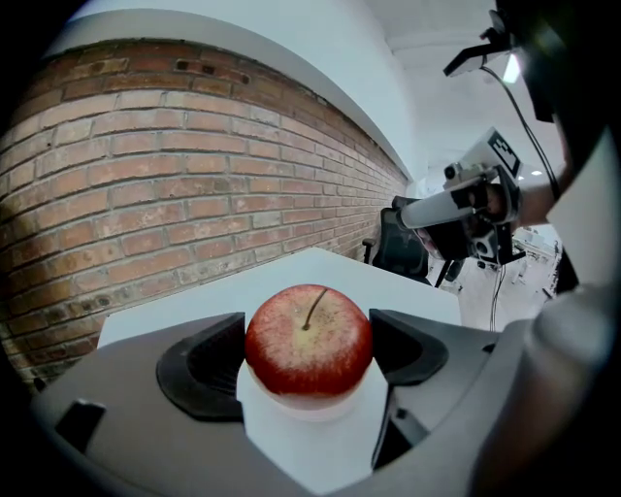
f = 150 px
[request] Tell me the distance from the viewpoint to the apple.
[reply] Roughly 59mm.
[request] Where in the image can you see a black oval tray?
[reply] No black oval tray in view, so I can't say.
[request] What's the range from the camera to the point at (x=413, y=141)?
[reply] Roughly 1580mm.
